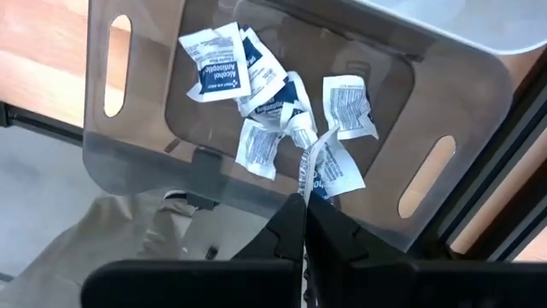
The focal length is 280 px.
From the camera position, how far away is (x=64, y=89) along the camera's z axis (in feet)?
0.742

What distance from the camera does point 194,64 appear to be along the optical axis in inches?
8.17

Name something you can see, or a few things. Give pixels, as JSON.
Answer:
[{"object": "clear smoky plastic bin", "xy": [144, 162]}]

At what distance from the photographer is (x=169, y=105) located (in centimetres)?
22.3

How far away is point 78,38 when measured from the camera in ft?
0.683

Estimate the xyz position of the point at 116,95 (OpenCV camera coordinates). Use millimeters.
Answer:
(-130, -49, 224)

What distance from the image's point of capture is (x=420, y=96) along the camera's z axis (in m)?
0.203

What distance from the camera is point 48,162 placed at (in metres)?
0.258

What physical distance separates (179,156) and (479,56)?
242 mm

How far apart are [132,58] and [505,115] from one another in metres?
0.285

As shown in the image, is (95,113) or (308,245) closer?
(308,245)

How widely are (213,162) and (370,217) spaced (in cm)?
15.0

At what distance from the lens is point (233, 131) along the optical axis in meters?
0.227

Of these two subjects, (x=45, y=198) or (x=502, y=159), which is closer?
(x=502, y=159)

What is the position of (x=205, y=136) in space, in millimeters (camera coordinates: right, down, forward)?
(-58, -16, 231)

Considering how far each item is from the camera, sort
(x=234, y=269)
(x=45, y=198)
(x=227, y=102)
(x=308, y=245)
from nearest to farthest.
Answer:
(x=234, y=269) → (x=308, y=245) → (x=227, y=102) → (x=45, y=198)

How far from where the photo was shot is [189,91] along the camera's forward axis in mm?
208

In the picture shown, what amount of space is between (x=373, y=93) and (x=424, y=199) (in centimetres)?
10.7
